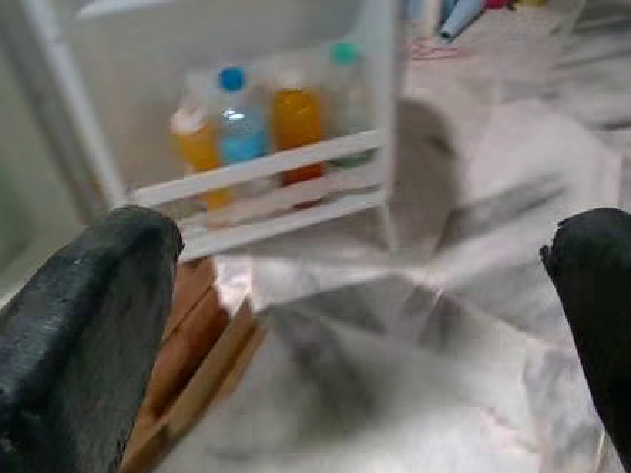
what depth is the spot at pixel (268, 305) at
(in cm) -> 100.8 cm.
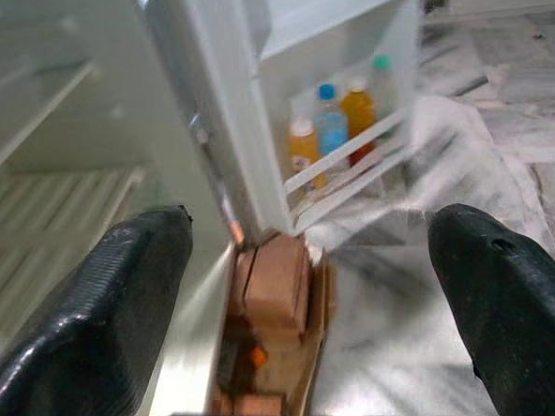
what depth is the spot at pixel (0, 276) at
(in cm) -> 44.3 cm.
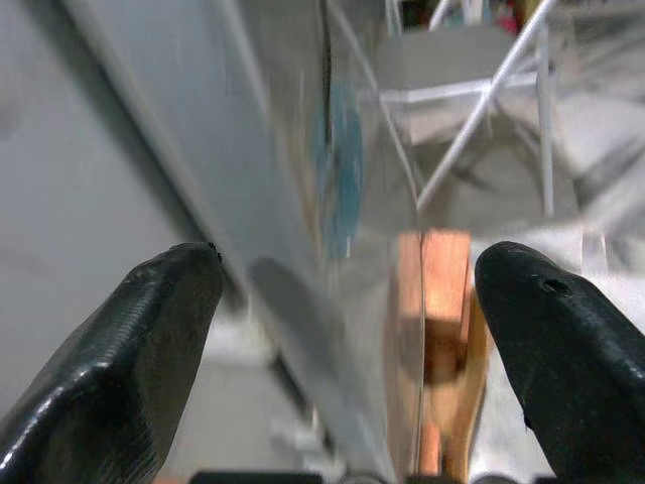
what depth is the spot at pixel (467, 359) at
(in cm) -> 77.6 cm.
